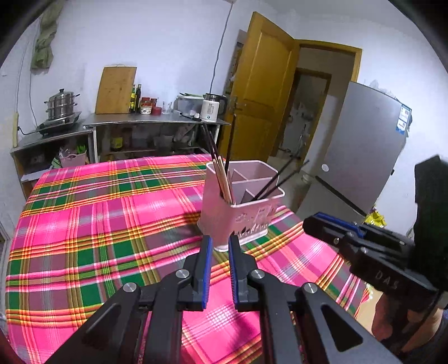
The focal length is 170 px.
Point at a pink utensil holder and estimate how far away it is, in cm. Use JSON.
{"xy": [248, 220], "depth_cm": 31.4}
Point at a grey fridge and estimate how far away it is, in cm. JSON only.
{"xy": [366, 146], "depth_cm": 75.1}
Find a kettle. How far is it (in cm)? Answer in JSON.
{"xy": [213, 104], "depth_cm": 124.1}
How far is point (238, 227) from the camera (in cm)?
30.9
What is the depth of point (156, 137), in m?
1.479
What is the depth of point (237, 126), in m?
1.612
